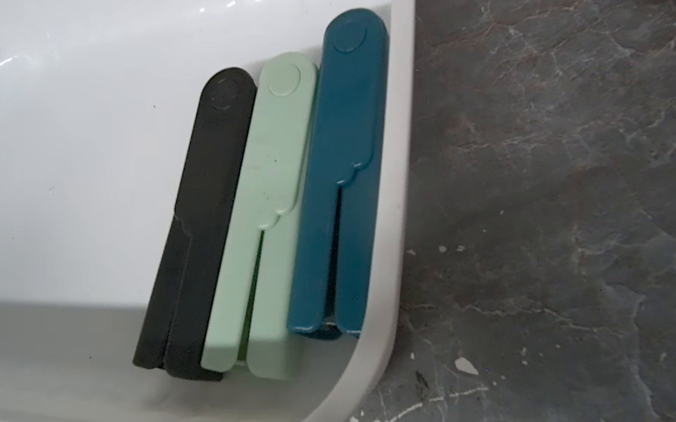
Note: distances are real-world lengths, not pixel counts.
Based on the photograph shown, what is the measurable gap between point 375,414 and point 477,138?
122 mm

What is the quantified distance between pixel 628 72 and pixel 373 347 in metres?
0.164

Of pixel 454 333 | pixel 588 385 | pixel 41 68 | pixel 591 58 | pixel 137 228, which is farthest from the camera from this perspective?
pixel 41 68

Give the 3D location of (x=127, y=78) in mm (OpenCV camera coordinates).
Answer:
(-134, -78, 300)

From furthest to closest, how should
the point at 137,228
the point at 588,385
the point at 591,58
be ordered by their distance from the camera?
the point at 137,228, the point at 591,58, the point at 588,385

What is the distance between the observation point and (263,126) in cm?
21.9

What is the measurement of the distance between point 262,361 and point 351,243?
0.057 m

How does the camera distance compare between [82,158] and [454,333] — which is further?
[82,158]

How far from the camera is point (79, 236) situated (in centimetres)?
27.2

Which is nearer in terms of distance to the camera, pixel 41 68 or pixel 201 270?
pixel 201 270

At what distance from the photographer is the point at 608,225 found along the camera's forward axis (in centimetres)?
18.4

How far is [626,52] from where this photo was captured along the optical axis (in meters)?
0.205

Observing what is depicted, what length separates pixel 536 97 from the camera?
0.212 metres

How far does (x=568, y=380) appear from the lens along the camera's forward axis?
170 mm

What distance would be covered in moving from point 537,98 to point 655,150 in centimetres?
5.1

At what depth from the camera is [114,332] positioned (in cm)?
24.2

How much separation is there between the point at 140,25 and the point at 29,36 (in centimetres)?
7.8

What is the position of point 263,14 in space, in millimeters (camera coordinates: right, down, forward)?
(-44, -104, 274)

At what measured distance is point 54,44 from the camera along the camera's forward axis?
309 mm

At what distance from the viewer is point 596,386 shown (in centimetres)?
16.7

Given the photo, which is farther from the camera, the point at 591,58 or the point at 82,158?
the point at 82,158

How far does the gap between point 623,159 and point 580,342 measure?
0.072m

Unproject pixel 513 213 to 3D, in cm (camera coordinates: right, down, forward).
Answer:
(7.4, 0.2, 19.8)
